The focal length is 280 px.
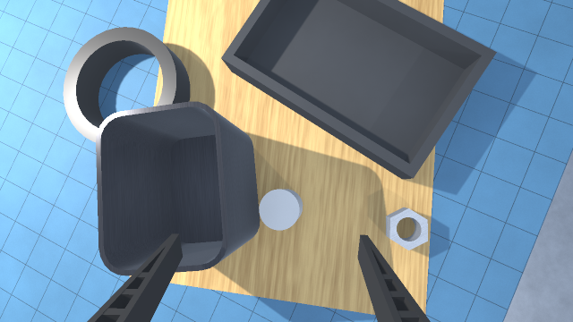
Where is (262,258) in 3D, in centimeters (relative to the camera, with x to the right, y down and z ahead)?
(-1.9, 7.7, 22.6)

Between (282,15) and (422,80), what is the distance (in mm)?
126

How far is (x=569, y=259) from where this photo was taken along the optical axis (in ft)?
2.799

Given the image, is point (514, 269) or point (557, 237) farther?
point (557, 237)

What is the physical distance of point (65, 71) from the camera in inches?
10.41

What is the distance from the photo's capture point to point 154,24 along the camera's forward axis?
0.258 metres

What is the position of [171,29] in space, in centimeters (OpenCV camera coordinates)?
(-10.3, -11.9, 25.5)

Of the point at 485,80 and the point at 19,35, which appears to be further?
the point at 19,35

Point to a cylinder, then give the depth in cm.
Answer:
(280, 208), 19.2 cm

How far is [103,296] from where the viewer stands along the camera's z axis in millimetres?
239

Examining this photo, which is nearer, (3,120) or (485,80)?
(485,80)

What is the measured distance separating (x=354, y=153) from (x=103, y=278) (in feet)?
0.773

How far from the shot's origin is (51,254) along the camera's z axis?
0.816 feet

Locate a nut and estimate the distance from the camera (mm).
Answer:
(418, 230), 206 mm

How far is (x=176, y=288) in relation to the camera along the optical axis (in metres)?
0.233

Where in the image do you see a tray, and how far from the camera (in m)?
[362,72], 0.227 m

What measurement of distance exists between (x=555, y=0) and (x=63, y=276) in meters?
0.459

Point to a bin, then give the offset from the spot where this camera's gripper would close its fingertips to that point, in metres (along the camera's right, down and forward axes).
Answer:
(174, 186), offset (-0.086, -0.021, 0.095)

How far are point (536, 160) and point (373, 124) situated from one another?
120mm

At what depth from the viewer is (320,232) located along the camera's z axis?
0.730 feet

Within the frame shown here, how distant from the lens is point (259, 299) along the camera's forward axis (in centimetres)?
22.4
